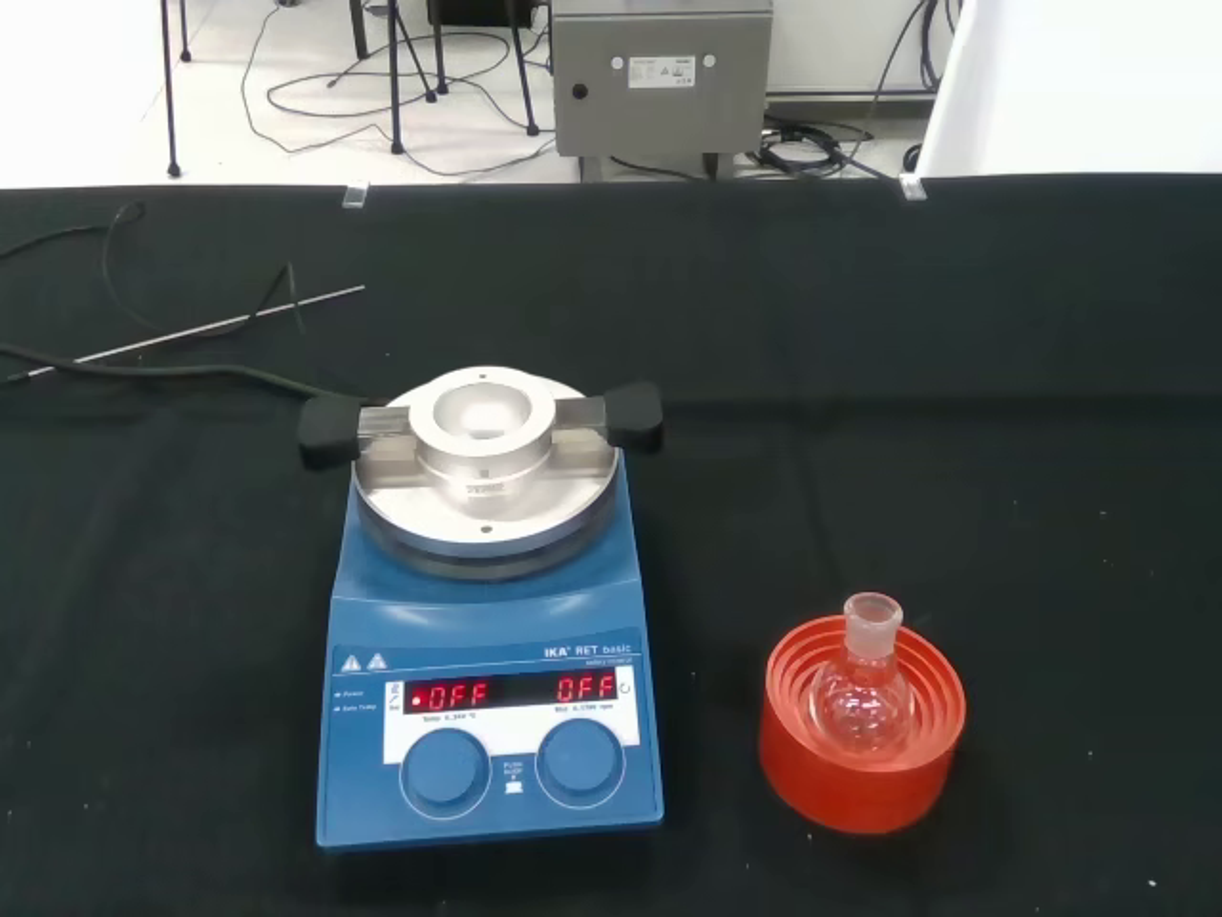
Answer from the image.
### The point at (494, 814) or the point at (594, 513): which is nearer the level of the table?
the point at (494, 814)

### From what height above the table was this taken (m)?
0.496 metres

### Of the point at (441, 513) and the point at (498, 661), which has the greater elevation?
the point at (441, 513)

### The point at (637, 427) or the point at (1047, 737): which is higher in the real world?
the point at (637, 427)

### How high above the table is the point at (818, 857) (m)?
0.000 metres

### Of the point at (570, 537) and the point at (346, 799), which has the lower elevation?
the point at (346, 799)

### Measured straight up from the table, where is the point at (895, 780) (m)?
0.041 metres

